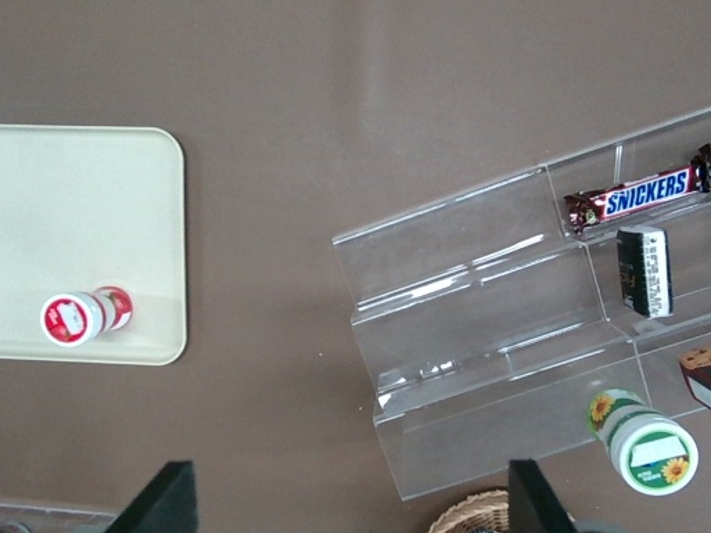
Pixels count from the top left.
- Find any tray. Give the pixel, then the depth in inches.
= <65, 213>, 25 in
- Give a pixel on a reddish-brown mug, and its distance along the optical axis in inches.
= Not in view
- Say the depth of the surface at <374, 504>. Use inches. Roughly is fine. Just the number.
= 24
